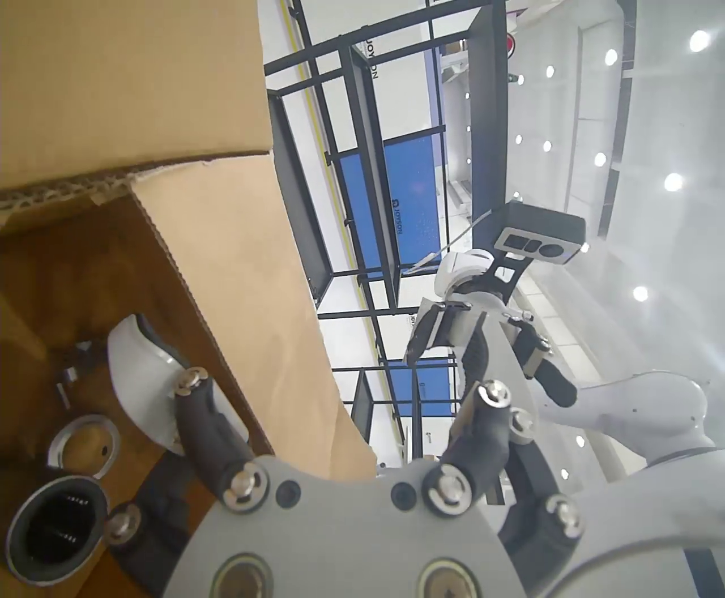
Input: How far apart are the spot at pixel column 588, row 157 and the spot at pixel column 511, row 246 in real space, point to point?
[a] 6.19m
[b] 3.59m
Output: [a] 6.19m
Input: Is the spot at pixel column 583, row 336 or is the spot at pixel column 220, row 273 the farther one from the camera?
[a] the spot at pixel column 583, row 336
[b] the spot at pixel column 220, row 273
Output: [a] the spot at pixel column 583, row 336
Input: How far into the scene is the spot at pixel column 588, row 157, counting from the camera?
[a] 9.47m
[b] 4.32m
Output: [b] 4.32m
